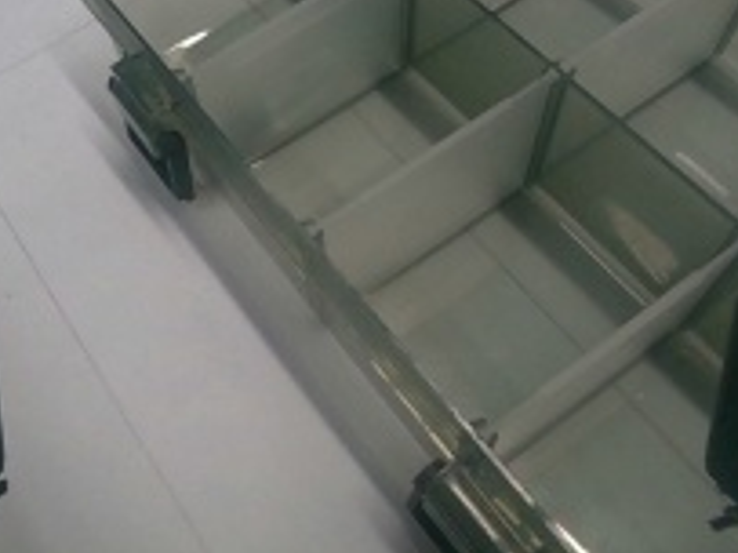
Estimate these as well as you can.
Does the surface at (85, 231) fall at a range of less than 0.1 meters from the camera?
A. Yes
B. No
B
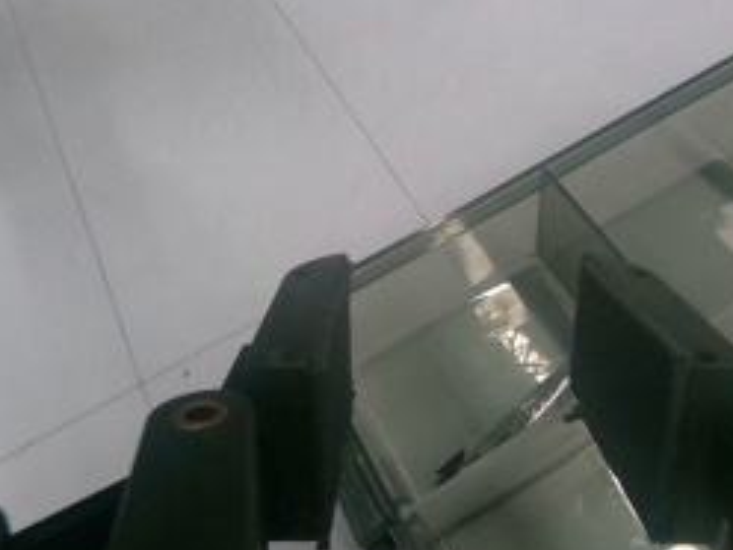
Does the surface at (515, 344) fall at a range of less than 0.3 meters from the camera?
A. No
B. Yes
B
